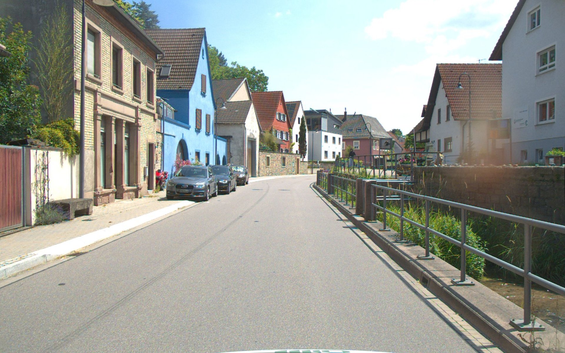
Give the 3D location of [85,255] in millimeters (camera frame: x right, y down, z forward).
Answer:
(-3566, 1384, 8391)

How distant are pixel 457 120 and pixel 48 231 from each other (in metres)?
34.5

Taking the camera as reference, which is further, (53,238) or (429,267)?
(53,238)

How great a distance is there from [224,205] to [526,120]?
64.4 feet

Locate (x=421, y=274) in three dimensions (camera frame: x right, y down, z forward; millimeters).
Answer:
(2067, 1479, 7293)

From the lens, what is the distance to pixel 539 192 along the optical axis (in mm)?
10104

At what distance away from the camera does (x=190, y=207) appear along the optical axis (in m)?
18.2

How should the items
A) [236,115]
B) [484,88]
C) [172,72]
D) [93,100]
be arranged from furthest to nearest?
[236,115]
[484,88]
[172,72]
[93,100]

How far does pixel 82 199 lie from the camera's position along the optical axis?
1473 centimetres

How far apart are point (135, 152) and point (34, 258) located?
13989 mm

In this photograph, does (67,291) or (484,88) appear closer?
(67,291)

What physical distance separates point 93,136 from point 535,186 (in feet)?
44.9

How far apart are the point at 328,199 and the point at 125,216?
12059 mm

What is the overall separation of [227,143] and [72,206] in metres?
37.4

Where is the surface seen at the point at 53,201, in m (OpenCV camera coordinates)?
(-6.37, 0.72, 12.98)

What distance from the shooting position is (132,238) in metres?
10.4

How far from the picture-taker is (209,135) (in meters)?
40.8

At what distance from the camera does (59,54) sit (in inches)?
557

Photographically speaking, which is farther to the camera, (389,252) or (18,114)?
(18,114)

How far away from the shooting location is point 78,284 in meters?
6.46

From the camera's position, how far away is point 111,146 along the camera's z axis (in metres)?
18.4

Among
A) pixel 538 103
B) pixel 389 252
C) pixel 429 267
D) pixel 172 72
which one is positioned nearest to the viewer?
pixel 429 267

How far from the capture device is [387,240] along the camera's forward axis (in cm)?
1000
